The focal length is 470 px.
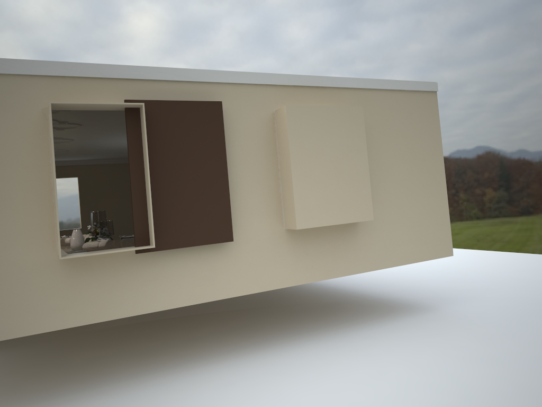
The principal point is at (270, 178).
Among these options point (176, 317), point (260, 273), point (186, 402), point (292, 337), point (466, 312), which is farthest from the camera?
point (176, 317)

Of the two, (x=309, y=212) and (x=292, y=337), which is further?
(x=292, y=337)

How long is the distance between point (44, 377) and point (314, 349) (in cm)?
297

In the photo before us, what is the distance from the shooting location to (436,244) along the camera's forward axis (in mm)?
6334

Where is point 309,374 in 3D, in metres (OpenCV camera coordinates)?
(0.37, 1.89, 4.52)

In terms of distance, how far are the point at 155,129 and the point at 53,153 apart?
0.97m

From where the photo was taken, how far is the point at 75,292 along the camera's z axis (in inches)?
169

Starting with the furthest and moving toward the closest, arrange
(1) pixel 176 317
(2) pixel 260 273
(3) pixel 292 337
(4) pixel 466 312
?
1. (1) pixel 176 317
2. (4) pixel 466 312
3. (3) pixel 292 337
4. (2) pixel 260 273

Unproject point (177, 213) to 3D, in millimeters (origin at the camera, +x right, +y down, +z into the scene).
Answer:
(-928, 345, 4629)

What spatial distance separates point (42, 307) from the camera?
415cm

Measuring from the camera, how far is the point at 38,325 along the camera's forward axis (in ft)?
13.5

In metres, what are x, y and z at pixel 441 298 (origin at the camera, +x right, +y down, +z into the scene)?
(2.58, 1.81, 7.09)

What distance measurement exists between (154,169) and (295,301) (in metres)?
4.08

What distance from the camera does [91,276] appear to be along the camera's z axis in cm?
435

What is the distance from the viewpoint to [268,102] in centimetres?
533

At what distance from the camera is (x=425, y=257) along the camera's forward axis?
6.22 m

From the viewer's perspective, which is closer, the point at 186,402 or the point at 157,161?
the point at 186,402

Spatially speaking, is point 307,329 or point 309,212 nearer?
point 309,212

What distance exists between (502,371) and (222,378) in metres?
2.61

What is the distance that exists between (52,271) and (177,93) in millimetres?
2083

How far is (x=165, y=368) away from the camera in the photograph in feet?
16.6

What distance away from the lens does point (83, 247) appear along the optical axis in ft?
22.3

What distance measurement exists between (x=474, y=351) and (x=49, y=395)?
4.24 metres
